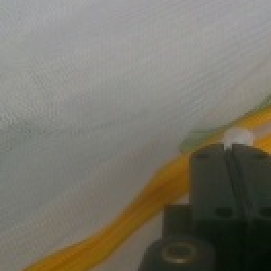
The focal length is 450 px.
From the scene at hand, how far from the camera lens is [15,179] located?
0.322 feet

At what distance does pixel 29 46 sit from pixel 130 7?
29mm

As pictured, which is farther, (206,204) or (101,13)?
(101,13)

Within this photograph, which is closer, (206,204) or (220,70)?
(206,204)

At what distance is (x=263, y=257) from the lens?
7.5cm

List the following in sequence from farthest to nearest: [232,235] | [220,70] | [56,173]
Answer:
[220,70] > [56,173] > [232,235]

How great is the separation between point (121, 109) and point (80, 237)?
32 mm

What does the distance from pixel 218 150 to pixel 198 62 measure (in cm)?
2.7

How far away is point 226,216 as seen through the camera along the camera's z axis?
8.0cm

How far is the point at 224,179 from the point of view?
0.090 m

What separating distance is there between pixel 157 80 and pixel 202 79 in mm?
14

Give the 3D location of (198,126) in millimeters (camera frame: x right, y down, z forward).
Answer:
(17, -2, 122)

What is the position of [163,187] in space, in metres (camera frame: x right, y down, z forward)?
(0.007, 0.014, 0.115)

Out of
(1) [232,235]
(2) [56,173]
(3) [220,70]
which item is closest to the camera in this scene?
(1) [232,235]

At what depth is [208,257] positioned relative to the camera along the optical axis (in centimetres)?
6.9

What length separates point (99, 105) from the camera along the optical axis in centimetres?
10.5

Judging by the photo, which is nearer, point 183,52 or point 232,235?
point 232,235

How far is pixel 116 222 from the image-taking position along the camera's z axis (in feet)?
0.361

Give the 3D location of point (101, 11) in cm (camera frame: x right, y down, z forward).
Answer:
(-0.8, -3.0, 11.0)

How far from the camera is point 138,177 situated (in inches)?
4.45

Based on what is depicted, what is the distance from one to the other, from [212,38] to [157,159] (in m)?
0.036

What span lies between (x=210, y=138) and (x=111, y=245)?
0.041 meters

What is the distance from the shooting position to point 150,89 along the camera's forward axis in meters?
0.112
